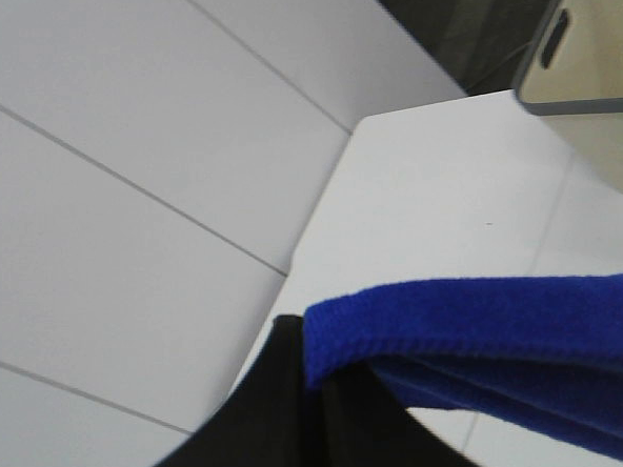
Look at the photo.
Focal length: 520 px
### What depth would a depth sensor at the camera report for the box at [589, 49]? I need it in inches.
Maybe 26.0 inches.

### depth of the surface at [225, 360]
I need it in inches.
Approximately 45.0 inches.

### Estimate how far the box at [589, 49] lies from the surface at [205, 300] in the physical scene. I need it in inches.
Roughly 32.3 inches.

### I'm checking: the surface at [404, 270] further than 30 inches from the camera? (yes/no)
yes

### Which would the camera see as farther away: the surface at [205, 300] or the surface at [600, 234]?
The surface at [205, 300] is farther.

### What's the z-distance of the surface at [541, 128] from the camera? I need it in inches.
It's 33.0 inches away.

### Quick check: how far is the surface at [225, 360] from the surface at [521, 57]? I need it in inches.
It's about 65.6 inches.

